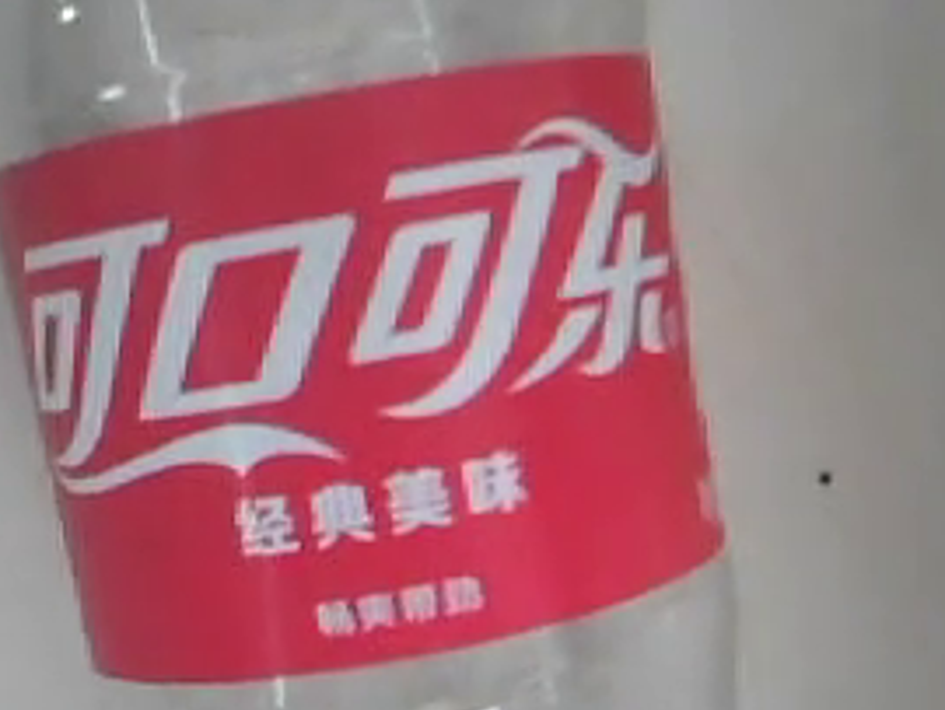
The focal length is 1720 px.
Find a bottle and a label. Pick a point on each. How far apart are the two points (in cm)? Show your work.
Bottle: at (334, 215), depth ≈ 13.5 cm
Label: at (355, 337), depth ≈ 13.7 cm
Gap across the image ≈ 1.0 cm
Depth gap = 13.7 - 13.5 = 0.2 cm
Distance = √(gap across the image² + depth gap²) = √(1.0² + 0.2²) = 1.0 cm
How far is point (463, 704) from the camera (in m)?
0.20
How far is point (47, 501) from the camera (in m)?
0.19
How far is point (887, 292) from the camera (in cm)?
20.8
